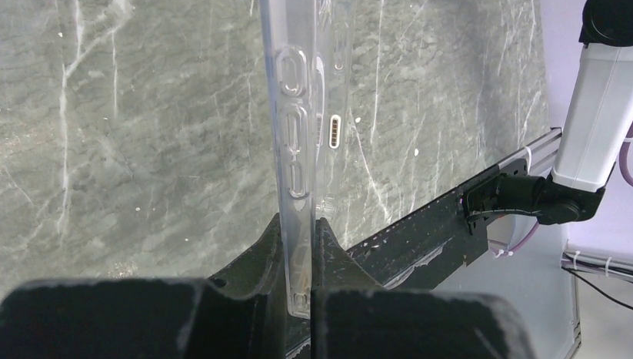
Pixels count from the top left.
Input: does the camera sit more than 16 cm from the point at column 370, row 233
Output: Yes.
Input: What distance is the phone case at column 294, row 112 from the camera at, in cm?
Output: Around 9.8 cm.
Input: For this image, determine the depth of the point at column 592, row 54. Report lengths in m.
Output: Around 0.312 m.
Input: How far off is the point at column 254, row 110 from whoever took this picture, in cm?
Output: Around 29.8 cm.
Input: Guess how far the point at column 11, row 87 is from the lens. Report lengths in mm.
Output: Around 206 mm.
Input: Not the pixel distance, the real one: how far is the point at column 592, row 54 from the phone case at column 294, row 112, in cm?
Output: Around 35.8 cm.
